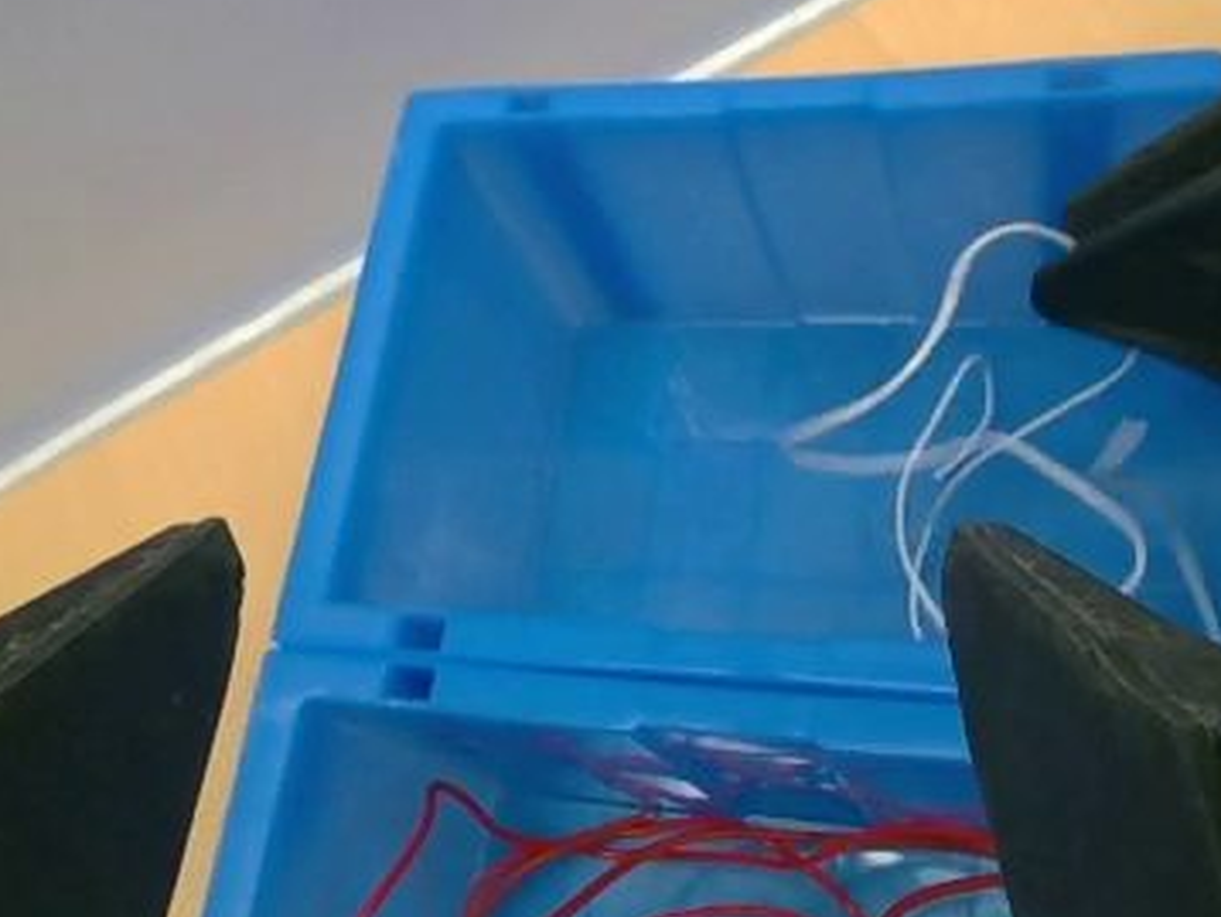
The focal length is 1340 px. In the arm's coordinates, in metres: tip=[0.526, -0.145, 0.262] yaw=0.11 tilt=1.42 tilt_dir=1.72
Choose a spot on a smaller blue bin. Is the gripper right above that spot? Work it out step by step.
Smaller blue bin: at (550, 748)
Spot straight below the gripper: (866, 897)
Error right in the picture ≈ -0.058 m
Error up in the picture ≈ 0.022 m
Picture right, in the arm's axes = (cos(yaw), sin(yaw)) = (cos(0.11), sin(0.11)) = (0.994, 0.110)
Picture up, in the arm's axes = (-sin(yaw), cos(yaw)) = (-0.110, 0.994)
Move = error right × picture right + error up × picture up = -0.058 × (0.994, 0.110) + 0.022 × (-0.110, 0.994) = (-0.060, 0.015) m
Target = tip + move = (0.526, -0.145) + (-0.060, 0.015) = (0.466, -0.130) m
Distance to move = √((-0.060)² + 0.015²) = 0.062 m
Lined up (within 0.02 m)? 0.062 ≥ 0.02, so no
